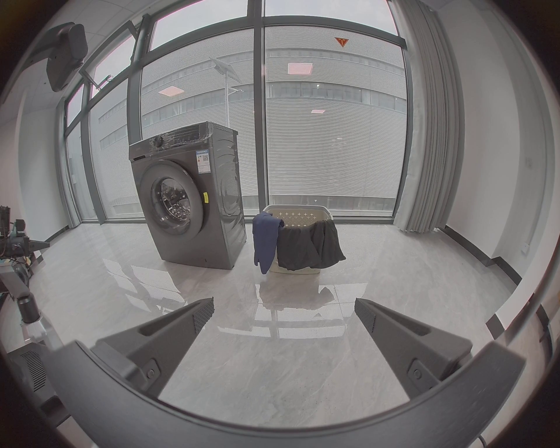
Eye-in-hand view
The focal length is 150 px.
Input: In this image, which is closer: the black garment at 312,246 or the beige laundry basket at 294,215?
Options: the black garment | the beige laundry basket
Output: the black garment
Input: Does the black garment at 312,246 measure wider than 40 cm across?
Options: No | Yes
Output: No
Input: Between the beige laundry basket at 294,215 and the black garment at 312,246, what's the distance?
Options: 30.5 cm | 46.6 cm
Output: 30.5 cm
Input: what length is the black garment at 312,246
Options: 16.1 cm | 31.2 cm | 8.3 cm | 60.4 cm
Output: 31.2 cm
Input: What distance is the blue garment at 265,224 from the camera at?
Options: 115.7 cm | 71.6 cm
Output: 71.6 cm
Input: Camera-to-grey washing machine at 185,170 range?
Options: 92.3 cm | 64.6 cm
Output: 64.6 cm
